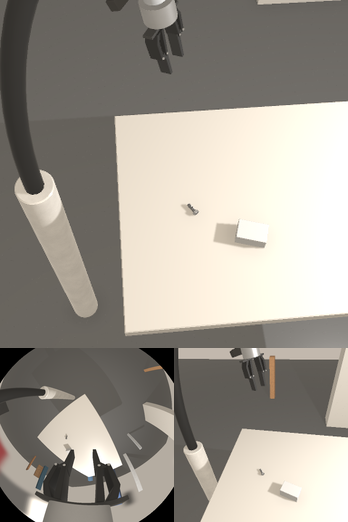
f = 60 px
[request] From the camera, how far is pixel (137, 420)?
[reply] 1303 mm
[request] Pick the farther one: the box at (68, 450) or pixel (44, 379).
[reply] pixel (44, 379)
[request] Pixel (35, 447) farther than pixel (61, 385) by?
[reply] 845 mm
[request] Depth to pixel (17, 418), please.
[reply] 1184 mm
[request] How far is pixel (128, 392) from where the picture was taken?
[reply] 979 mm
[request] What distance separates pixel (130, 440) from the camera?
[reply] 1645 mm
